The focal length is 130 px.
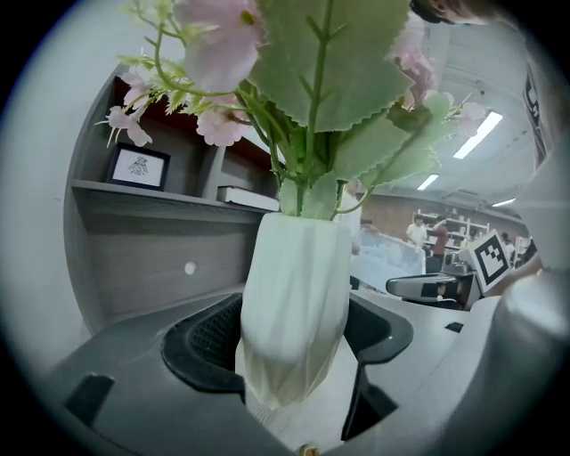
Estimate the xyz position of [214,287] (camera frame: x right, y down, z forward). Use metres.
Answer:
(-0.296, 0.240, 0.480)

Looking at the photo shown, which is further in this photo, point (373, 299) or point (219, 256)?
point (219, 256)

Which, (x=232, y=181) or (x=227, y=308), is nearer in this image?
(x=227, y=308)

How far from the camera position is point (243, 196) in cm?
36.9

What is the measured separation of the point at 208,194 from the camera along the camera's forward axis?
0.317 metres

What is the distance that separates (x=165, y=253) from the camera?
316mm

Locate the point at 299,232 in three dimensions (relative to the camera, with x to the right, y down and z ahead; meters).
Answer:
(0.007, 0.003, 0.077)

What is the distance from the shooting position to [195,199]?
0.273 m

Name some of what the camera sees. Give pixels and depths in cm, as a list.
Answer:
- white faceted vase [293, 306]: 7.5 cm

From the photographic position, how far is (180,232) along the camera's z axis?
351mm

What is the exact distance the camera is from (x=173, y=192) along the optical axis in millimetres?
318

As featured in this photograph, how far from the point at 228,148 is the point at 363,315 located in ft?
1.815

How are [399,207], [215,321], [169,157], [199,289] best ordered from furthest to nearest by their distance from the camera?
[399,207], [199,289], [169,157], [215,321]

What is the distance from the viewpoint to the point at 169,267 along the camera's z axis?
329mm

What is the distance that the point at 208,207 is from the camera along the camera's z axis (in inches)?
16.18

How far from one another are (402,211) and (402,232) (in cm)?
63.3

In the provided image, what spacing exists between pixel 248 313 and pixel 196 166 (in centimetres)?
45.9

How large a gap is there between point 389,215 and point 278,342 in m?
4.726
